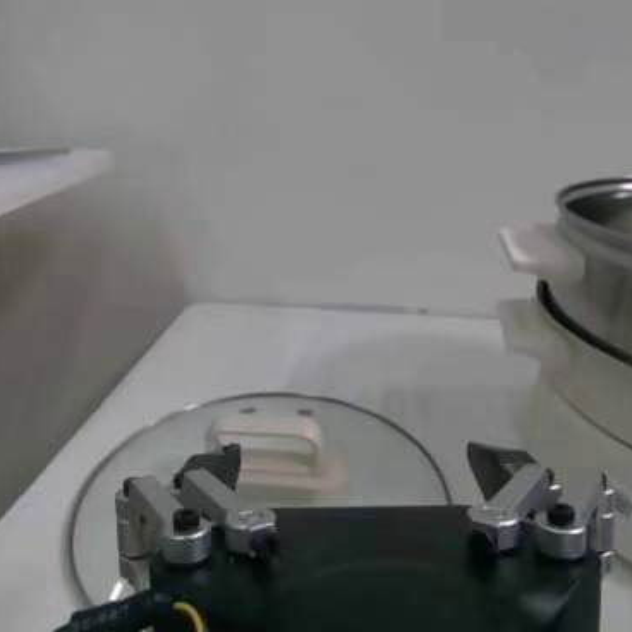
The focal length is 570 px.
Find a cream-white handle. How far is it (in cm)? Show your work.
Location: (540, 253)
Opposite edges: (505, 253), (579, 253)
Apparent size = 579 - 505 = 74 px
Real size ≈ 4.6 cm
Distance from the camera = focal length × real size / apparent size = 570 × 4.6 / 74 = 35.4 cm
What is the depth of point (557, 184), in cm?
67.7
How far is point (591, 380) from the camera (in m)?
0.36
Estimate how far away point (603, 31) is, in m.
0.61
